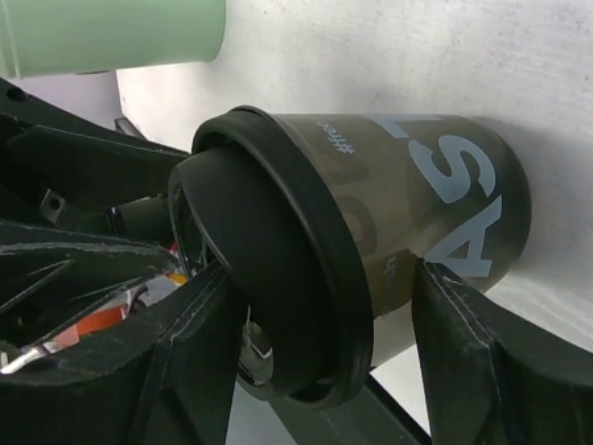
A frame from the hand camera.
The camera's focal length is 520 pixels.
Camera-to-point at [425, 309] range? Report lengths in millimeters.
=> Around 130 millimetres.
Determine whether the point at [250, 177] is positioned at a distance of less than 56 millimetres from the camera. Return a boolean.
=> False
Where along the depth axis is the point at [560, 169], counting from the camera? Report lengths in millimeters.
=> Around 164 millimetres.
Depth estimate for the point at [361, 196], please. Report lengths in millimeters.
=> Around 129 millimetres.
Is it the point at [149, 333] or the point at [342, 171] that's farther from the camera?
=> The point at [342, 171].
